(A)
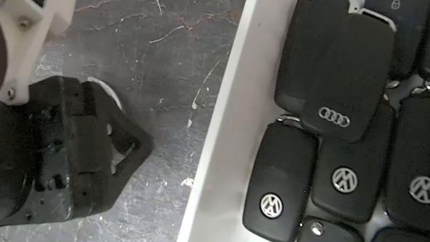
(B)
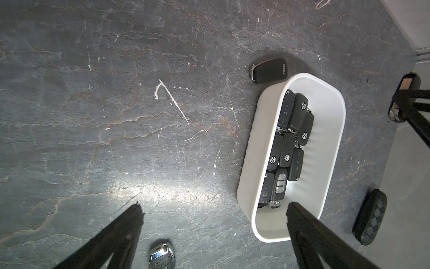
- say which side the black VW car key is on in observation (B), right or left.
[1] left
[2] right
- [2]
